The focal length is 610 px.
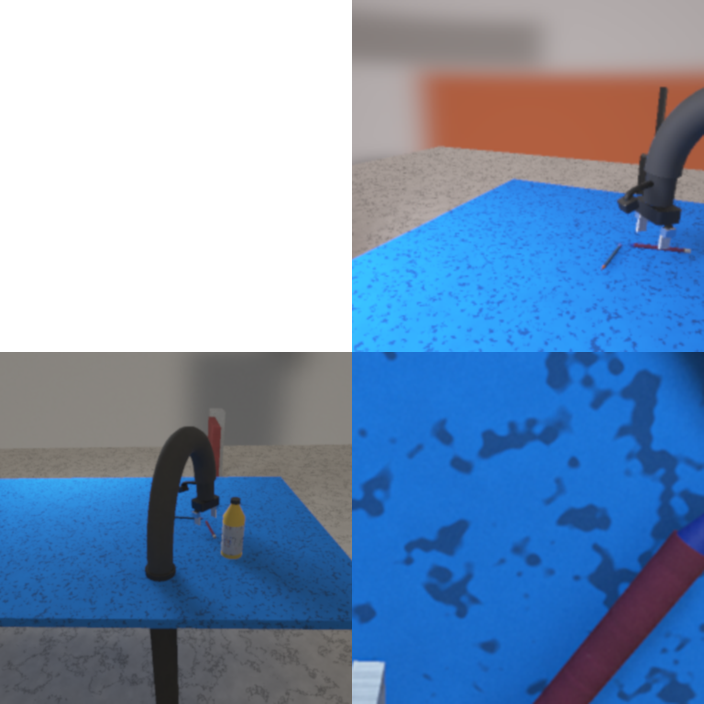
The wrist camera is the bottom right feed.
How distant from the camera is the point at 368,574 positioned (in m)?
0.137

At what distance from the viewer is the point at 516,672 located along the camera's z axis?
0.510 ft

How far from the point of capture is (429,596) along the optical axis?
0.467 feet

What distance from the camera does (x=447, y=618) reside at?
14.5cm

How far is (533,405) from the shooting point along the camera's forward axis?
0.413 feet
